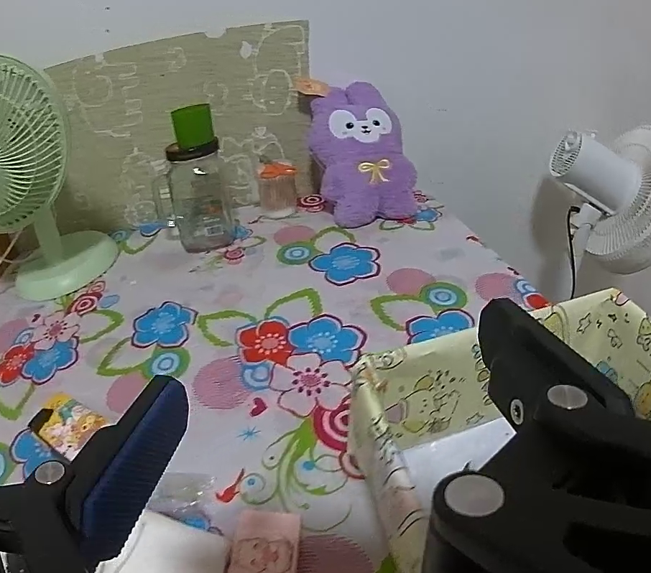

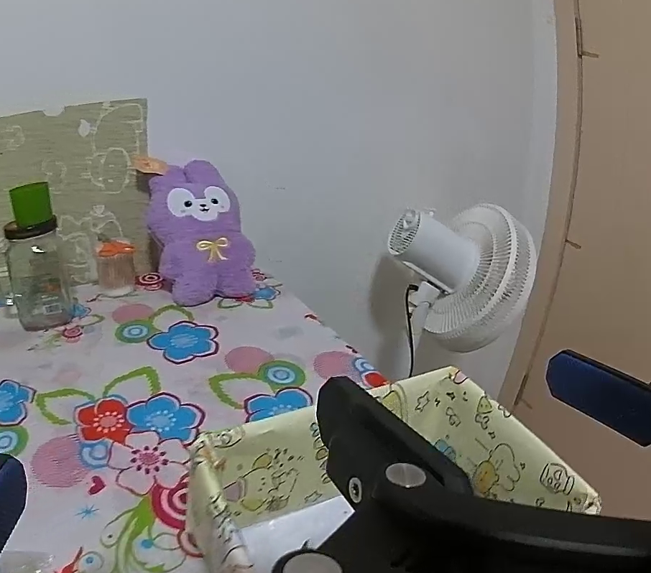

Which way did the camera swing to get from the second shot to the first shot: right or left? Left
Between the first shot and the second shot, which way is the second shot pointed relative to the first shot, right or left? Right
